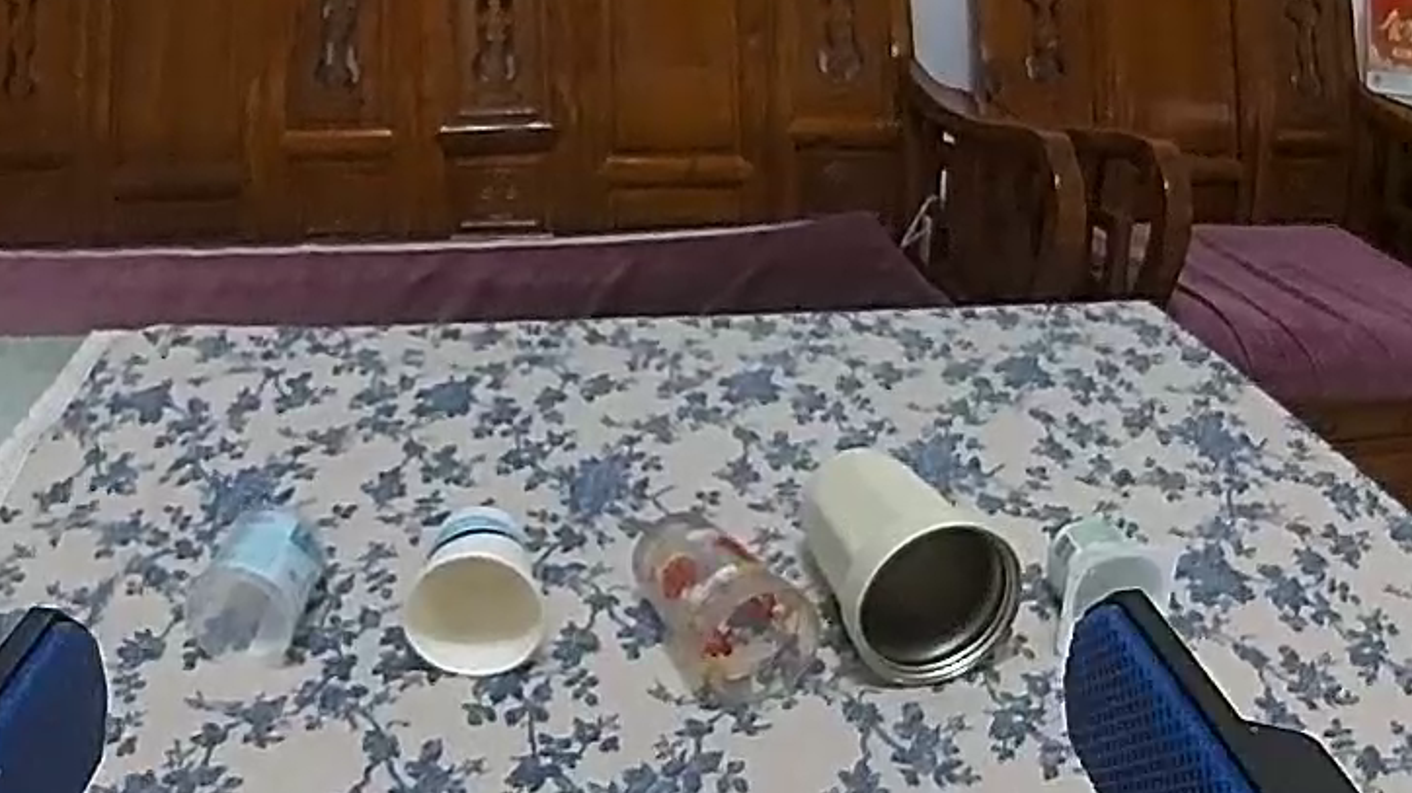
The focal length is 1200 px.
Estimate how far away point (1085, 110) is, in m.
1.692
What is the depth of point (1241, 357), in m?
1.169
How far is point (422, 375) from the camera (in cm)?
94.1
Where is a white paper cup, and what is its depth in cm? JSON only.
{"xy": [476, 606], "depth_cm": 58.2}
